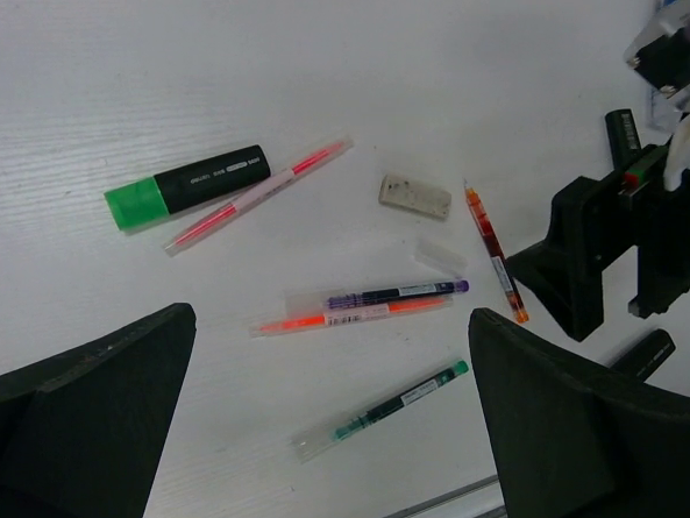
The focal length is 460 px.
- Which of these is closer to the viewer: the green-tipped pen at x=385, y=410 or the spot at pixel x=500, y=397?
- The spot at pixel x=500, y=397
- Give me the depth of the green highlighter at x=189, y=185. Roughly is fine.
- Approximately 293 millimetres
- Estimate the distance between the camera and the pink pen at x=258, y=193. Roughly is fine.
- Approximately 313 millimetres
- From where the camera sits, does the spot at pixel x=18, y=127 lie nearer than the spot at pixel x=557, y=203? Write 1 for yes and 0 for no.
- 0
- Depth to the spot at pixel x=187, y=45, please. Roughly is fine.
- Approximately 314 millimetres
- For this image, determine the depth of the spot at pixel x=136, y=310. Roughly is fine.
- Approximately 294 millimetres
